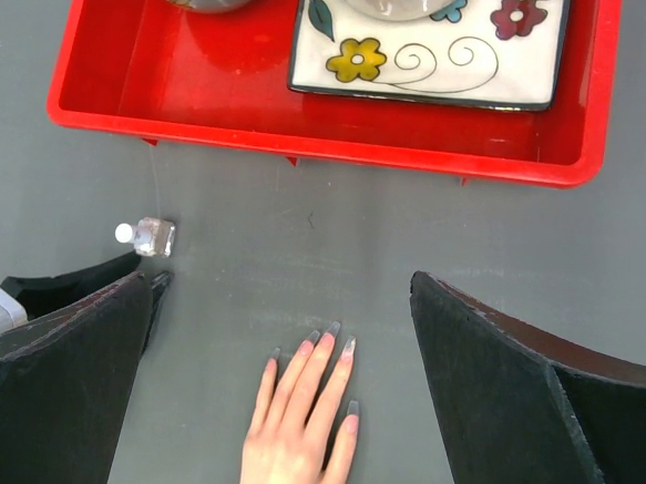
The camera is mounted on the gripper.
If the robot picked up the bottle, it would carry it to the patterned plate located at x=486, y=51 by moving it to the right in the frame.
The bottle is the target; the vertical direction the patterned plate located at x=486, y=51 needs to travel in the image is down.
